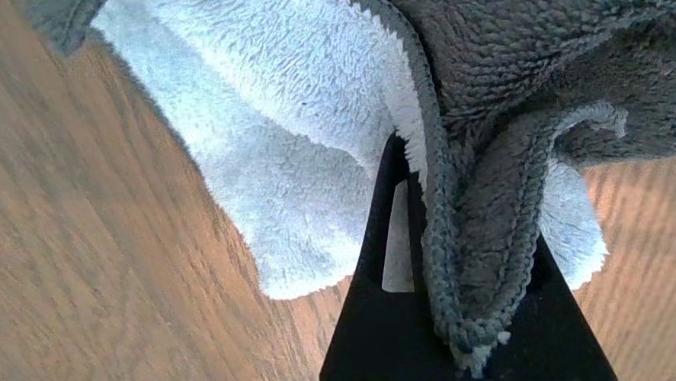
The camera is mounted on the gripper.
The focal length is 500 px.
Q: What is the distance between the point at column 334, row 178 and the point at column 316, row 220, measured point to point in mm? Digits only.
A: 18
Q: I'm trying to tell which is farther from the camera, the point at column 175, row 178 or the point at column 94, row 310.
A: point at column 94, row 310
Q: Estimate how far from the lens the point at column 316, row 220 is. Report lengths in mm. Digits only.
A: 170
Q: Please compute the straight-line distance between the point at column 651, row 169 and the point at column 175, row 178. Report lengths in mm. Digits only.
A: 160
